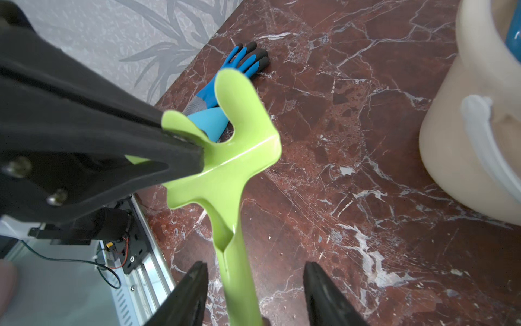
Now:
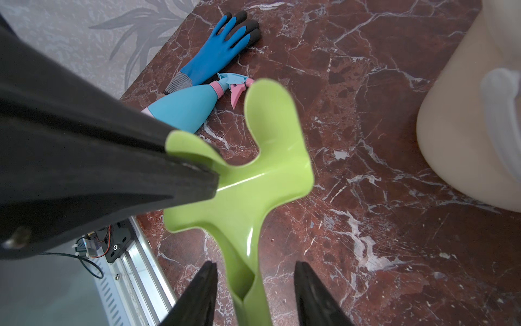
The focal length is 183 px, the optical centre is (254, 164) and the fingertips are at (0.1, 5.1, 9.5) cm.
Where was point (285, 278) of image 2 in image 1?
[295, 292]
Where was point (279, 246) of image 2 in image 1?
[288, 260]
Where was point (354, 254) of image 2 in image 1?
[363, 270]
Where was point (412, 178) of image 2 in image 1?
[418, 193]
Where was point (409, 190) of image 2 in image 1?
[416, 205]
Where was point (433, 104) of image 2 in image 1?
[433, 121]
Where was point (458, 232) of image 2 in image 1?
[468, 248]
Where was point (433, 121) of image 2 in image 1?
[433, 138]
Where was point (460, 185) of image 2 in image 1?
[465, 200]
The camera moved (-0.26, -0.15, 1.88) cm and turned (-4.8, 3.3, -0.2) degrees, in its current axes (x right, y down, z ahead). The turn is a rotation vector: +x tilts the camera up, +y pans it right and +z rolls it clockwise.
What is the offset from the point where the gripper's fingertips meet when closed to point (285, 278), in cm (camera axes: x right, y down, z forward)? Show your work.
Match in image 1: (295, 292)
Lens distortion: small
With the camera's turn undone = (295, 292) rotated by (4.8, -3.3, 0.2) degrees = (282, 269)
Shift in y = 269 - 278 = -9 px, too small to triangulate
Depth ≈ 25.7 cm
Right of the camera ≈ 4.4 cm
Down from the camera ≈ 14.9 cm
Offset = (right, down, depth) - fingertips = (4.4, 14.9, 25.7) - (0.1, 5.1, 9.5) = (4.3, 9.8, 16.2) cm
Between the fingers? no
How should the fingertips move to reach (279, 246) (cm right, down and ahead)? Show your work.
Match in image 1: (288, 260)
Lens distortion: small
With the camera's turn undone = (288, 260) rotated by (4.8, -3.3, 0.2) degrees = (276, 241)
Shift in y = 241 - 246 = -5 px, too small to triangulate
Depth ≈ 27.1 cm
Right of the camera ≈ 3.8 cm
Down from the camera ≈ 11.4 cm
Offset = (right, down, depth) - fingertips = (3.8, 11.4, 27.1) - (0.1, 5.1, 9.5) = (3.7, 6.3, 17.6) cm
Between the fingers? no
